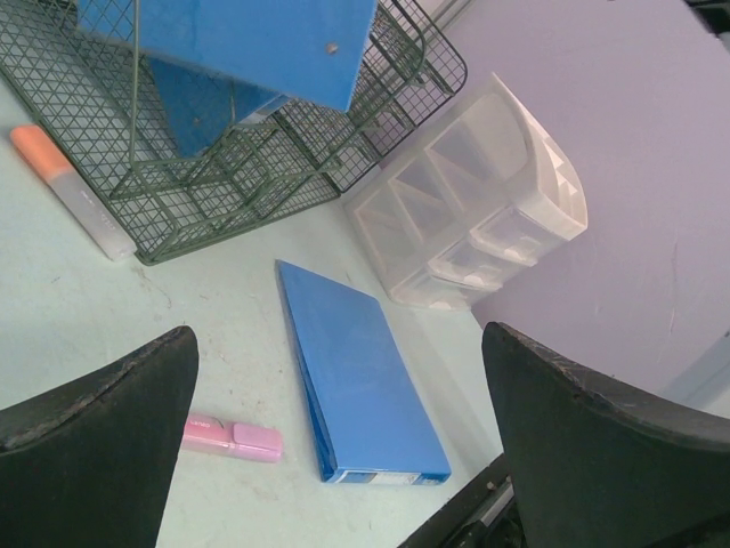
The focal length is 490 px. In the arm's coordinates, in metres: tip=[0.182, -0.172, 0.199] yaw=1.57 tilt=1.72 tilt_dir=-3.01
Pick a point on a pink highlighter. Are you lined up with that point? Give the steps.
Pink highlighter: at (240, 440)
Spot straight below the gripper: (67, 541)
Offset right in the picture ~ 0.076 m
Offset up in the picture ~ 0.082 m
Picture right, in the arm's axes = (cos(yaw), sin(yaw)) = (cos(1.57), sin(1.57)) = (0.001, 1.000)
Picture up, in the arm's axes = (-sin(yaw), cos(yaw)) = (-1.000, 0.001)
Move = offset right * picture right + offset up * picture up = 0.076 * (0.001, 1.000) + 0.082 * (-1.000, 0.001) = (-0.082, 0.076) m
Target = tip + move = (0.182, -0.172) + (-0.082, 0.076) = (0.100, -0.096) m
Length of the move = sqrt((-0.082)**2 + 0.076**2) = 0.112 m
Lined up (within 0.02 m)? 0.112 >= 0.02, so no
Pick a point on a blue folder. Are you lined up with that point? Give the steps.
Blue folder: at (376, 442)
Spot straight below the gripper: (67, 541)
Offset right in the picture ~ 0.212 m
Offset up in the picture ~ 0.139 m
Picture right, in the arm's axes = (cos(yaw), sin(yaw)) = (cos(1.57), sin(1.57)) = (0.001, 1.000)
Picture up, in the arm's axes = (-sin(yaw), cos(yaw)) = (-1.000, 0.001)
Move = offset right * picture right + offset up * picture up = 0.212 * (0.001, 1.000) + 0.139 * (-1.000, 0.001) = (-0.139, 0.212) m
Target = tip + move = (0.182, -0.172) + (-0.139, 0.212) = (0.043, 0.040) m
Length of the move = sqrt((-0.139)**2 + 0.212**2) = 0.254 m
Lined up (within 0.02 m)? 0.254 >= 0.02, so no
